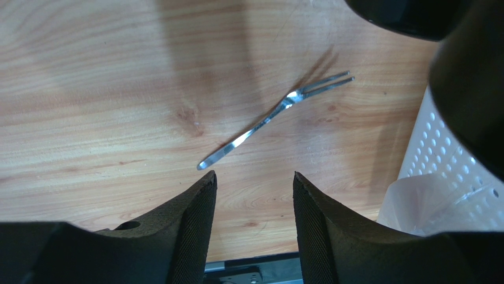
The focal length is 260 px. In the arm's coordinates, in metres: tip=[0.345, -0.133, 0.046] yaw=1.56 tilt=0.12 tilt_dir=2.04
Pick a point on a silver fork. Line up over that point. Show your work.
Silver fork: pixel (305, 92)
Where the gripper would land: (249, 131)
Offset right in the image ~ 0.035 m
Offset up in the image ~ 0.031 m
Image right, in the arm's axes = (cos(yaw), sin(yaw)) = (cos(1.56), sin(1.56)) = (0.011, 1.000)
Image up, in the arm's axes = (-sin(yaw), cos(yaw)) = (-1.000, 0.011)
Move = offset right * image right + offset up * image up = 0.035 * (0.011, 1.000) + 0.031 * (-1.000, 0.011) = (-0.031, 0.035) m
New position = tip + move = (0.345, -0.133) + (-0.031, 0.035) = (0.314, -0.098) m
Length of the move = sqrt((-0.031)**2 + 0.035**2) = 0.047 m
Lined up before the move (within 0.02 m)? 0.047 >= 0.02, so no
